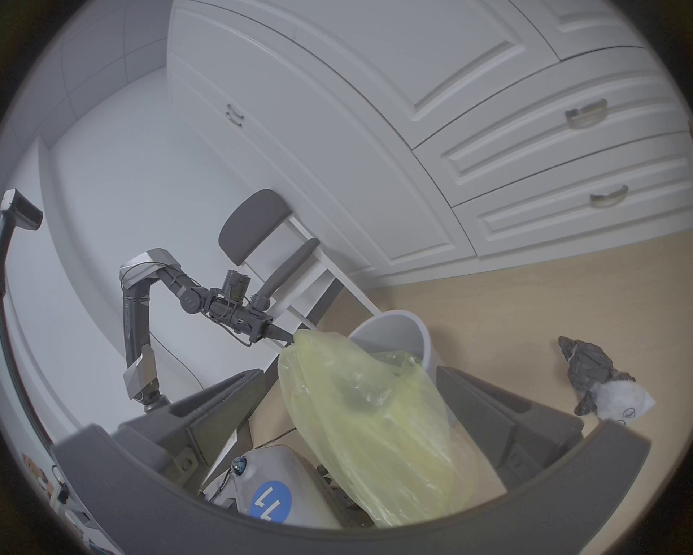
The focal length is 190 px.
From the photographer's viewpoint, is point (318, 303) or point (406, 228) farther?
point (318, 303)

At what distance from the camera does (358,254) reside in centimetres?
85.8

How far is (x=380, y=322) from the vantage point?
39.9 centimetres

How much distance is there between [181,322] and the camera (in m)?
0.840

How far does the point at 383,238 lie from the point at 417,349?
43.1cm

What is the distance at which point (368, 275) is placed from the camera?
95.4 centimetres

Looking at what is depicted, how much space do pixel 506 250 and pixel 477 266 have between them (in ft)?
0.381

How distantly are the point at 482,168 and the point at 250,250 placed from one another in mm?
928

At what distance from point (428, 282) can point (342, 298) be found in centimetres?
65.3

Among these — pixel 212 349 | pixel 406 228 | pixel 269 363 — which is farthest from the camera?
pixel 269 363

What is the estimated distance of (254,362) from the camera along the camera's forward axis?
1.014 meters

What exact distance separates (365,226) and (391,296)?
0.356m

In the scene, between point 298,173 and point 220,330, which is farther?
point 220,330

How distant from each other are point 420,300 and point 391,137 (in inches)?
22.01

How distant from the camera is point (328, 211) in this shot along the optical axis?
0.739m

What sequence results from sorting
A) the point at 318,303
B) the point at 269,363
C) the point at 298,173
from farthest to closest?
the point at 318,303 → the point at 269,363 → the point at 298,173

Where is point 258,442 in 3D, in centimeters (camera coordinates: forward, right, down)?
(67.0, -42.2, 79.8)

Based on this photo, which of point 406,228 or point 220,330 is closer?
point 406,228

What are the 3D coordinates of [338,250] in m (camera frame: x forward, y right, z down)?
(0.923, -0.038, -0.139)

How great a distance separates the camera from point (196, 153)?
2.862 feet

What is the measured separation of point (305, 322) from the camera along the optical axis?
0.991m

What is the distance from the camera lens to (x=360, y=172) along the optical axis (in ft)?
1.706

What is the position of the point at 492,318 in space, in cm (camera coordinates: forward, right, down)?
(41.5, 39.3, 10.8)
